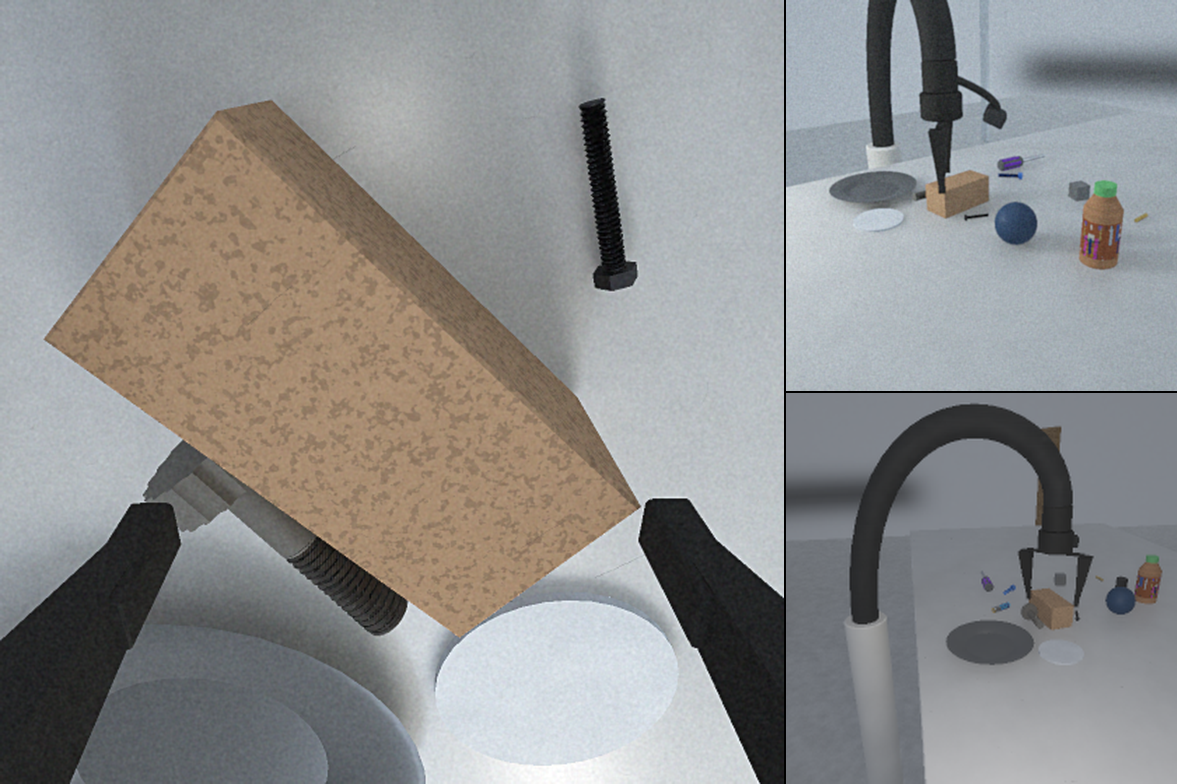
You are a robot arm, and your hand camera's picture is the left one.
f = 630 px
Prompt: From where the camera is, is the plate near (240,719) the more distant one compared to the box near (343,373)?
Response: Yes.

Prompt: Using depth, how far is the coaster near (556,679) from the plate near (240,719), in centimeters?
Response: 11.6 cm.

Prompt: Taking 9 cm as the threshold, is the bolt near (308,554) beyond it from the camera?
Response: Yes.

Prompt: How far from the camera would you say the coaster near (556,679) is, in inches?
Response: 8.8 in.

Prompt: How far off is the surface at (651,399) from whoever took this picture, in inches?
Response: 7.0 in.

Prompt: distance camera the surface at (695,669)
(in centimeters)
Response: 22.8 cm.

